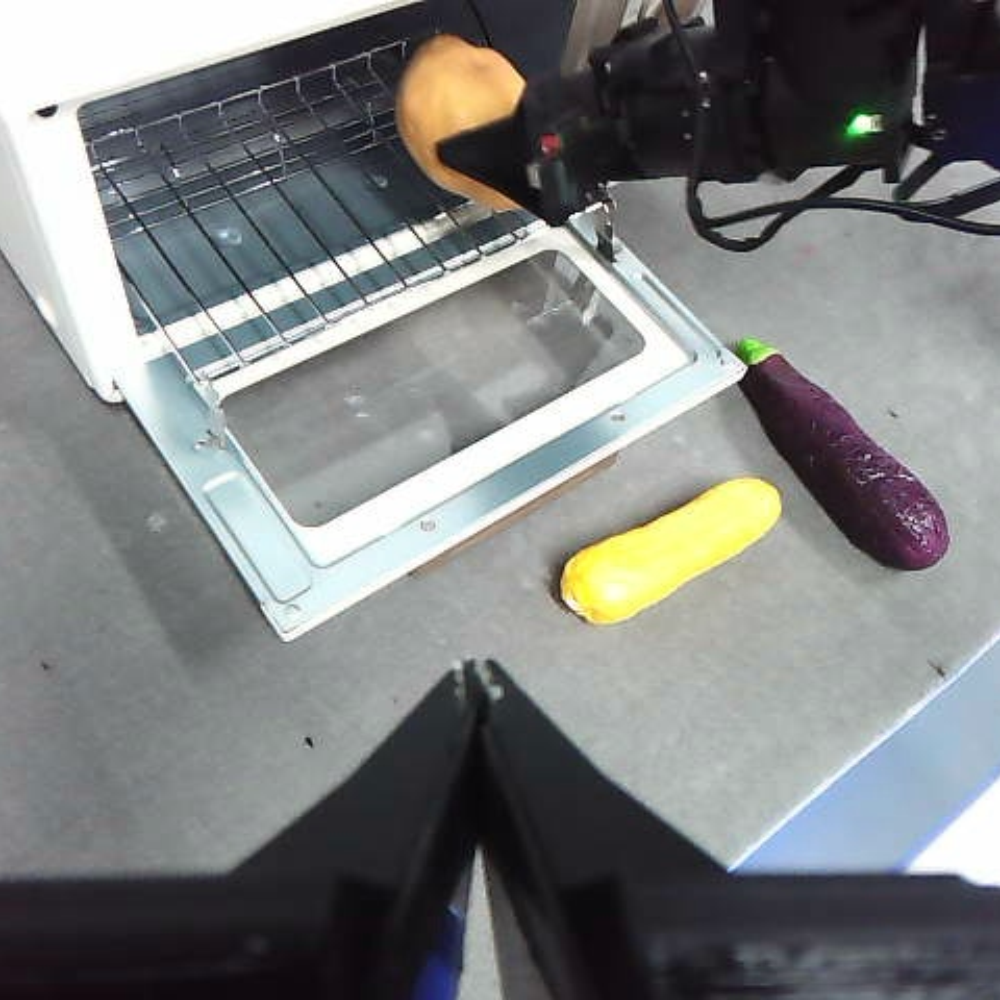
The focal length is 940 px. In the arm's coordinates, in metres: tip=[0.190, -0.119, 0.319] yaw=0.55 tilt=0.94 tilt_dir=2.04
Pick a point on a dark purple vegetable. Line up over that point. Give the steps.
Dark purple vegetable: at (869, 494)
Going straight down, the gripper lands at: (397, 995)
Gap right in the picture ~ 0.235 m
Gap up in the picture ~ 0.231 m
Picture right, in the arm's axes = (cos(yaw), sin(yaw)) = (cos(0.55), sin(0.55)) = (0.853, 0.523)
Picture up, in the arm's axes = (-sin(yaw), cos(yaw)) = (-0.523, 0.853)
Move = gap right * picture right + gap up * picture up = 0.235 * (0.853, 0.523) + 0.231 * (-0.523, 0.853) = (0.080, 0.320) m
Target = tip + move = (0.190, -0.119) + (0.080, 0.320) = (0.270, 0.201) m
Length of the move = sqrt(0.080**2 + 0.320**2) = 0.330 m
Lined up before the move (within 0.02 m)? 0.330 >= 0.02, so no
